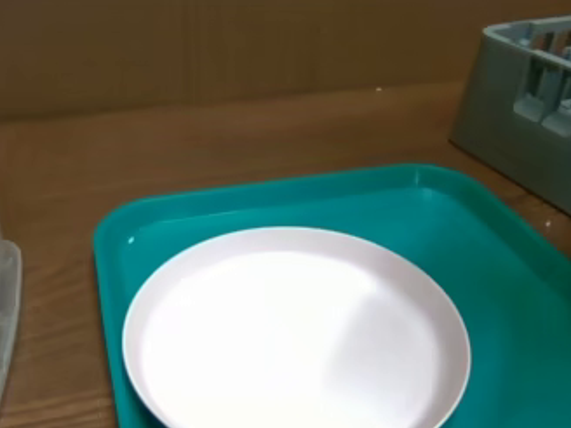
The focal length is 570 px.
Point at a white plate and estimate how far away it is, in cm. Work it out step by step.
Pixel: (296, 345)
Endpoints: (124, 353), (469, 353)
Size in the image = 469 − 124 = 345 px
True size ≈ 18.2 cm
Depth = focal length × true size / size in the image = 570 × 18.2 / 345 = 30.1 cm
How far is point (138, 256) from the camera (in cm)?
38.6
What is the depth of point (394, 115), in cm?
60.0
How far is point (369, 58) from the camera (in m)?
0.636
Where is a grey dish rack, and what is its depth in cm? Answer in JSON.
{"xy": [549, 112], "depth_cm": 46.4}
